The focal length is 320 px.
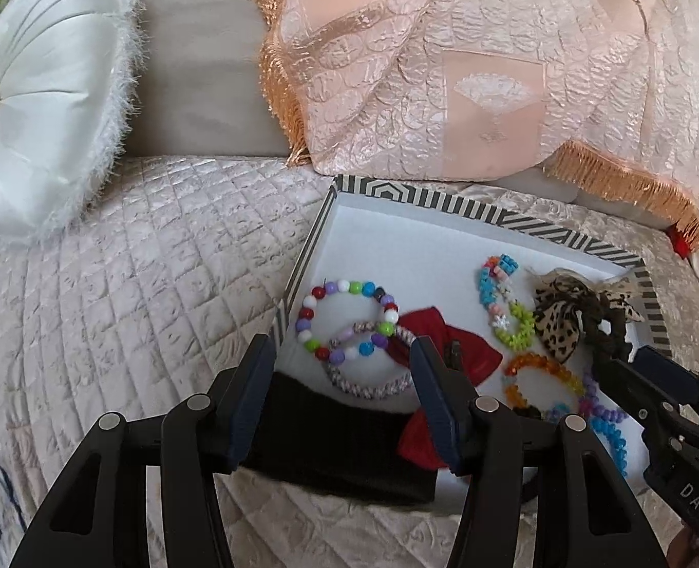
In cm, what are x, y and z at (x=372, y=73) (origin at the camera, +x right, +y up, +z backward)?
(2.1, 18.0, -22.9)

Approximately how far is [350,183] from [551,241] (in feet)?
0.63

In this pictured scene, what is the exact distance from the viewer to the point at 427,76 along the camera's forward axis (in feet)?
0.81

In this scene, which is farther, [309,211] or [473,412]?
[309,211]

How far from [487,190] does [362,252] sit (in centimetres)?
17.9

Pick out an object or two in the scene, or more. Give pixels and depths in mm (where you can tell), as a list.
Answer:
- striped box (489, 219): 252 mm
- peach fringed throw (489, 60): 217 mm
- multicolour round-bead bracelet (344, 318)
- white round cushion (41, 102)
- black cloth (339, 446): 141 mm

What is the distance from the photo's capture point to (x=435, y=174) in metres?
0.30

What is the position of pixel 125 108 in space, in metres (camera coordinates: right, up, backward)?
(-0.219, 0.169, -0.216)

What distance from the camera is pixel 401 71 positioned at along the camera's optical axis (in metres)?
0.25

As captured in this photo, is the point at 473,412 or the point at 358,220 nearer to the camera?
the point at 473,412

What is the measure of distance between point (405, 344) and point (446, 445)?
0.395 ft

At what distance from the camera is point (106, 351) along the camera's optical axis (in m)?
0.19

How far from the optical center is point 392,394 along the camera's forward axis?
17.9 centimetres

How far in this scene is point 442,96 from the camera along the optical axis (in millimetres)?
250

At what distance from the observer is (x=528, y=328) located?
8.30 inches

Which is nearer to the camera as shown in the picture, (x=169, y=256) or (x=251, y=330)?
(x=251, y=330)

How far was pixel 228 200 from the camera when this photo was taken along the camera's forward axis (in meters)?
0.29

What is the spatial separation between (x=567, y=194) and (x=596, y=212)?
6.6 cm
